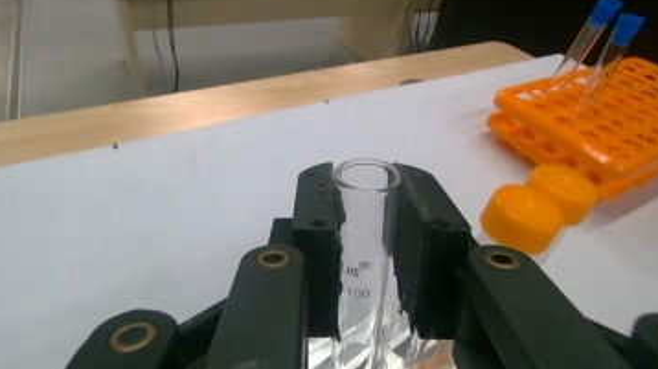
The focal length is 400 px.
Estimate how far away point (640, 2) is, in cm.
96.0
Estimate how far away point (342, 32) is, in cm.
221.8
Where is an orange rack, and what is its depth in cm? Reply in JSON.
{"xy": [623, 138], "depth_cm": 31.4}
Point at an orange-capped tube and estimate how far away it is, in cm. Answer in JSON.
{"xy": [522, 219], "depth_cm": 11.2}
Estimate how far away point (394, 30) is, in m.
1.827
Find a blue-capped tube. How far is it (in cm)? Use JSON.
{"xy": [607, 8], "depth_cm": 30.5}
